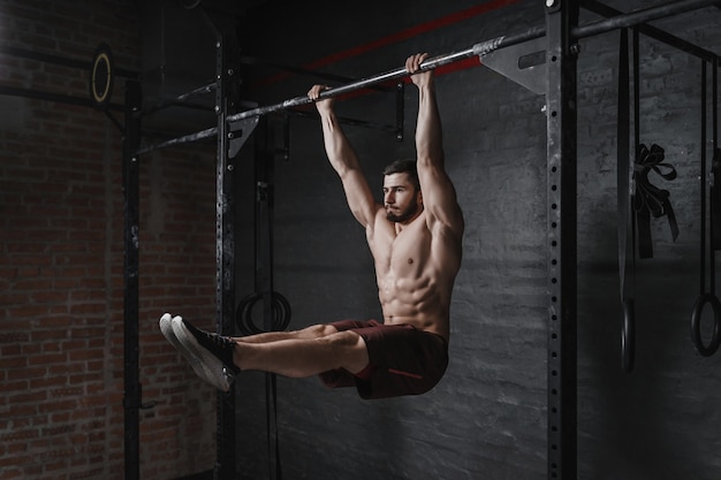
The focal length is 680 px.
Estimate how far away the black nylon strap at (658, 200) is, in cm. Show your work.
Edges: (644, 143), (648, 258)
Real span ≈ 39.0 cm
Span in pixels = √((648 − 644)² + (258 − 143)²) = 115 px
Distance = focal length × real span / span in pixels = 680 × 39.0 / 115 = 230.6 cm
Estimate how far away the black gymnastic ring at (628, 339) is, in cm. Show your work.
Edges: (628, 298), (627, 372)
Real span ≈ 23.0 cm
Span in pixels = √((628 − 627)² + (372 − 298)²) = 74 px
Distance = focal length × real span / span in pixels = 680 × 23.0 / 74 = 211.4 cm
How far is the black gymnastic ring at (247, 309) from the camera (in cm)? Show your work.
Edges: (235, 312), (291, 312)
Real span ≈ 28.6 cm
Span in pixels = 291 − 235 = 56 px
Distance = focal length × real span / span in pixels = 680 × 28.6 / 56 = 347.3 cm
